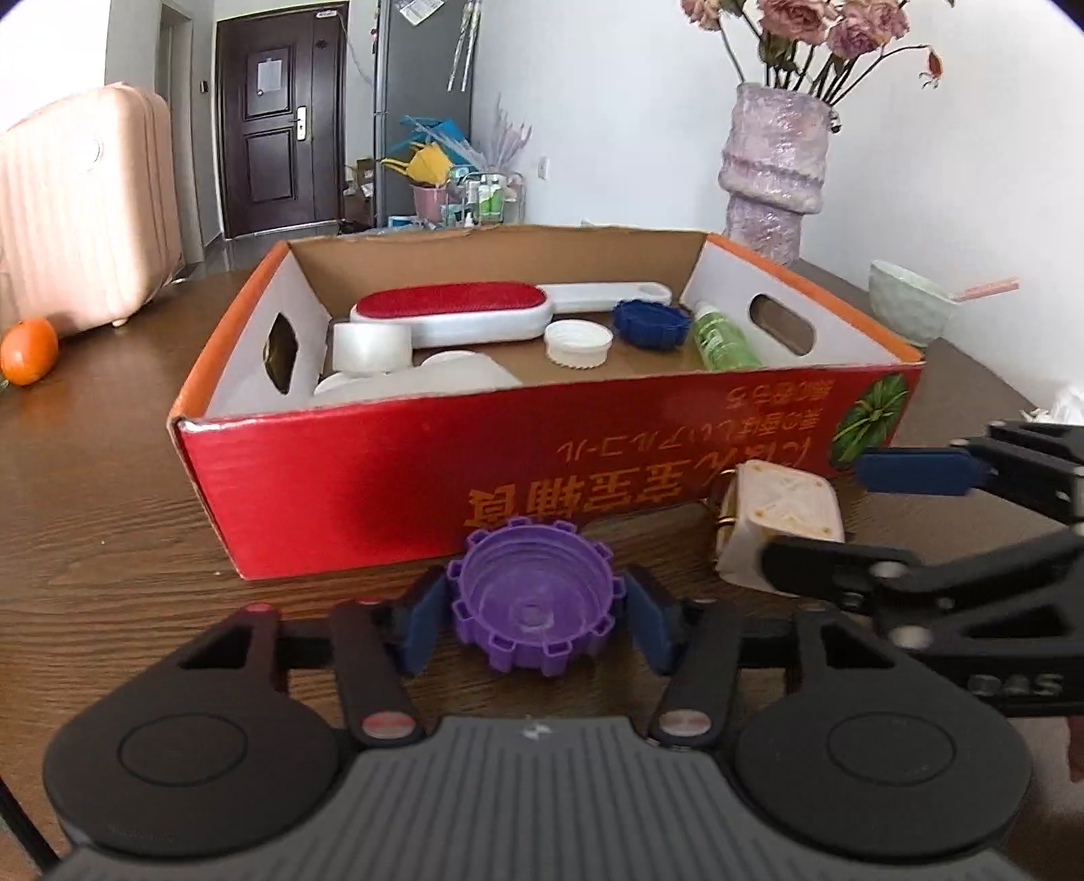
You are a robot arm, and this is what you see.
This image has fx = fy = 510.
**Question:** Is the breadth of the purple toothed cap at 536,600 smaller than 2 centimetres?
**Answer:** no

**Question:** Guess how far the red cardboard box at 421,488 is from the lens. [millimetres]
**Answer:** 155

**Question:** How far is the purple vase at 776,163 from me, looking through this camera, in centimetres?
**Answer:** 46.8

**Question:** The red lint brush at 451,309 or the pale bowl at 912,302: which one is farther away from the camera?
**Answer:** pale bowl

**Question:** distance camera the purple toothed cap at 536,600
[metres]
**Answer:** 0.145

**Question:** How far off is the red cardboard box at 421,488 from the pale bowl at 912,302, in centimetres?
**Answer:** 52.5

